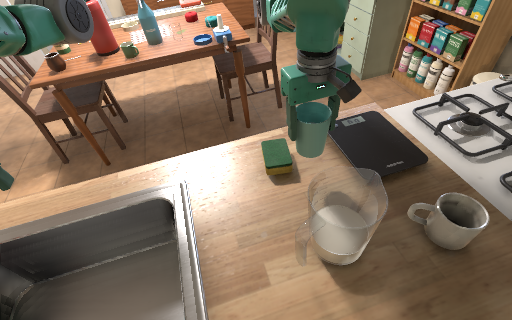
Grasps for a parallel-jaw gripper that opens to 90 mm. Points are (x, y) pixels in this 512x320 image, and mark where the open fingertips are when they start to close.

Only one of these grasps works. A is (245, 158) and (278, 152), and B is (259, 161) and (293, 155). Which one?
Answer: B

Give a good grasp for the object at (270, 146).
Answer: [[260, 161], [293, 156]]

